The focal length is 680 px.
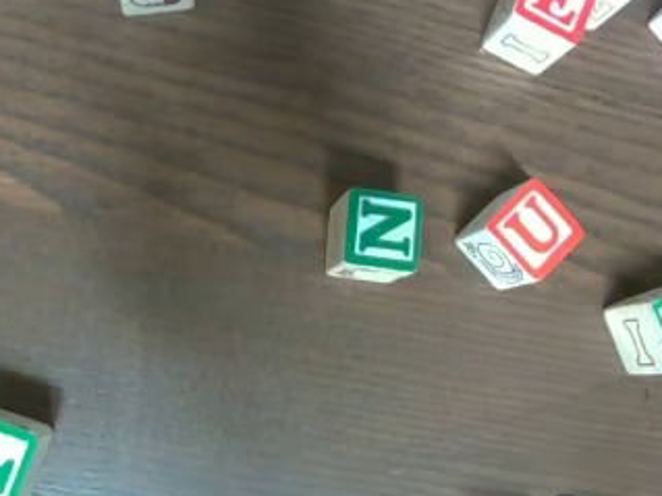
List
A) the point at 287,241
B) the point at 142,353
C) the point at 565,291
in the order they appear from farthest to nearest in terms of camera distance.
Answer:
1. the point at 565,291
2. the point at 287,241
3. the point at 142,353

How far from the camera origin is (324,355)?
0.273 m

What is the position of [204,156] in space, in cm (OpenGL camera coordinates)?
(-5.2, 3.7, -27.6)

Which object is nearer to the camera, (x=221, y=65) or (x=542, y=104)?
(x=221, y=65)

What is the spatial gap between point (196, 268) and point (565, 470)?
175mm

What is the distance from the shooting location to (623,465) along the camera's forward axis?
0.295m

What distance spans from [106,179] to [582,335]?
0.690ft

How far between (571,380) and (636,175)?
9.8 cm

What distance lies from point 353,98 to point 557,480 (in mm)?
182

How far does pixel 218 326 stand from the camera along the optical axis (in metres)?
0.265

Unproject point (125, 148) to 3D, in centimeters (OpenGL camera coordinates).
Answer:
(-8.3, 4.0, -26.9)

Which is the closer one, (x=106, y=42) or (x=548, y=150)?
(x=106, y=42)

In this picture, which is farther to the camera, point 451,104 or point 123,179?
point 451,104

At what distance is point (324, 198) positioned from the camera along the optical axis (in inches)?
11.20

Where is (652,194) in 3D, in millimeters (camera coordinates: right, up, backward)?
(142, 23, -321)

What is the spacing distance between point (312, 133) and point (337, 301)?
7.1 cm

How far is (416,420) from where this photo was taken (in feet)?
0.909

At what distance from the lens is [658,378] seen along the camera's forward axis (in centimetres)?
30.6

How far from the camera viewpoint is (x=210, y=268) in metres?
0.268

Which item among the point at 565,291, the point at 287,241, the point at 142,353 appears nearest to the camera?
the point at 142,353

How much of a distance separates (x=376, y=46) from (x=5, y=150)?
6.36 inches

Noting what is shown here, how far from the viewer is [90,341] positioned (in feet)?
0.826

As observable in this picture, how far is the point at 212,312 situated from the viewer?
0.870ft
